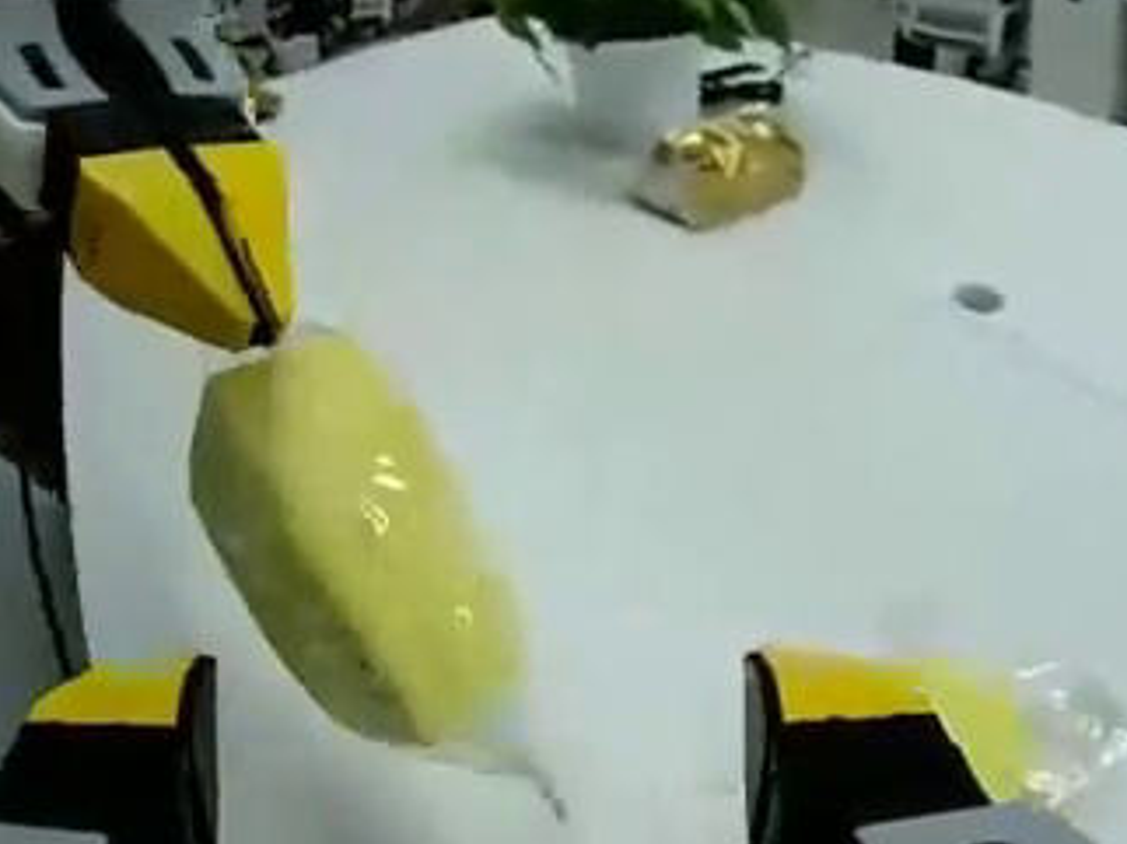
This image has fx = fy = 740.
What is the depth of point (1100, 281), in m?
0.427
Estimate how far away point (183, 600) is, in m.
0.361
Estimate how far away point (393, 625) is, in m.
0.134
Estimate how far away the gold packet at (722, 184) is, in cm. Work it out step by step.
Physical span: about 8.8 cm
Edges: (699, 122), (735, 218)
Span in the image = sqrt((735 - 699)^2 + (218 - 122)^2) = 103 px
Depth = focal length * physical span / span in the image = 740 * 8.8 / 103 = 63.2 cm
